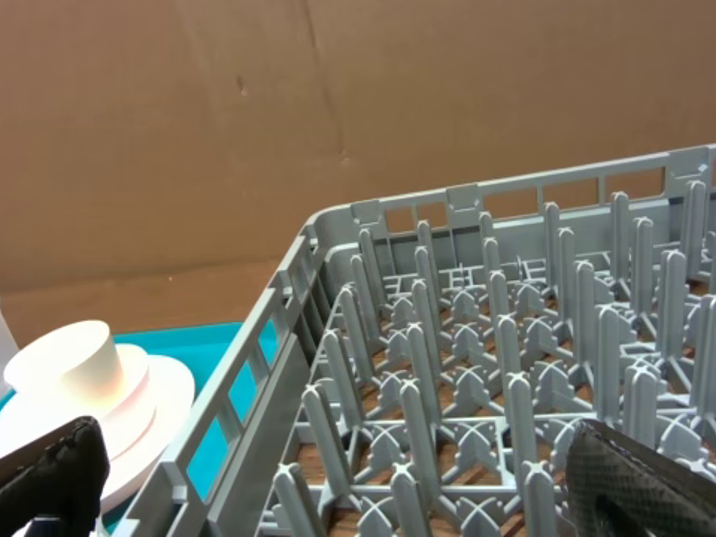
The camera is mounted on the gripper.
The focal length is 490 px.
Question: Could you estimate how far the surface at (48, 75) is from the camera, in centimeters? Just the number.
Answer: 61.2

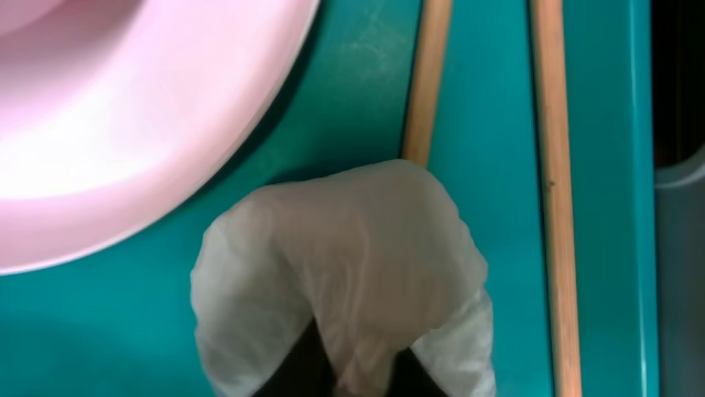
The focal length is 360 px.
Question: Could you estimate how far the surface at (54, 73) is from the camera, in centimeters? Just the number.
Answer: 9.2

